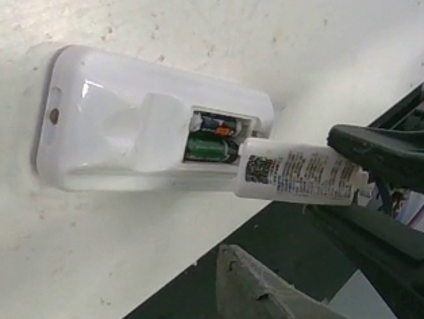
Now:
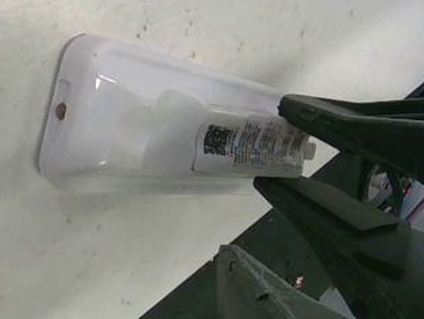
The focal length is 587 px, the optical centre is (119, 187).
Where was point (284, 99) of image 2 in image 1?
moved
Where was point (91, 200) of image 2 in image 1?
[63, 197]
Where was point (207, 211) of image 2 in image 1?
[186, 214]
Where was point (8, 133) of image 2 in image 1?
out of view
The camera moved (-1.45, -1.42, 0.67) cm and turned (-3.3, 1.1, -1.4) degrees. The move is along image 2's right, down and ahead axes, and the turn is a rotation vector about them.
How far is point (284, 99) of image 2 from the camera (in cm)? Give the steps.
Same point in image 1: it moved, so can't triangulate
Estimated depth ≈ 23.0 cm
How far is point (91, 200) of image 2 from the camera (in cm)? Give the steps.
Same point in image 1: (63, 197)
Lens distortion: small
Without the rotation = (63, 197) rotated by (3.3, -1.1, 1.4) degrees = (52, 162)
Disparity in x = 52 − 91 = -39 px
Pixels from centre = 52 − 119 = -67 px
Depth = (focal length × move right − pixels from centre × move ahead) / disparity = (587 × (-1.45) − (-67) × 0.67) / (-39) = (-851.15 − (-44.89)) / (-39) = -806.26 / (-39) = 20.7 cm
